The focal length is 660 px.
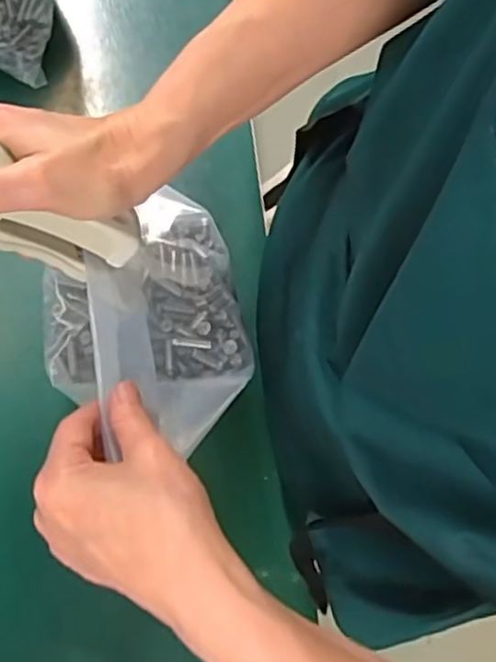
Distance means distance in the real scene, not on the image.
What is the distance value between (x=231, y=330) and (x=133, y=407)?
3.49 inches

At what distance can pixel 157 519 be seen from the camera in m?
0.25

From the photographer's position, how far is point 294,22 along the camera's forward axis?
0.29m

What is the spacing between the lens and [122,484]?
262 millimetres

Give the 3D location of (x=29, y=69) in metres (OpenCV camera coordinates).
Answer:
(-0.174, -0.206, 0.495)

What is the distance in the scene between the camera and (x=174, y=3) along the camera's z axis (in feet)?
1.78

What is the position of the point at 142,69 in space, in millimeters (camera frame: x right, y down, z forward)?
(-90, -212, 525)

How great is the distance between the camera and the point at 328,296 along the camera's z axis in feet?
1.03

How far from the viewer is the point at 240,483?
0.43 metres

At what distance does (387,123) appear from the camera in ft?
0.91

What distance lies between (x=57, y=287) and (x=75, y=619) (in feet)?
0.69

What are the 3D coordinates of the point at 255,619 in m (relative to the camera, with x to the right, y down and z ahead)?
(0.000, 0.102, 0.236)

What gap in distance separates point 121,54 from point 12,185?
1.012 ft

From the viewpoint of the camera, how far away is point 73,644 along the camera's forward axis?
0.40 m

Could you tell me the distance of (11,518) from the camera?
1.387ft

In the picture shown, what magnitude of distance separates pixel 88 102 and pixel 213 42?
24.8cm
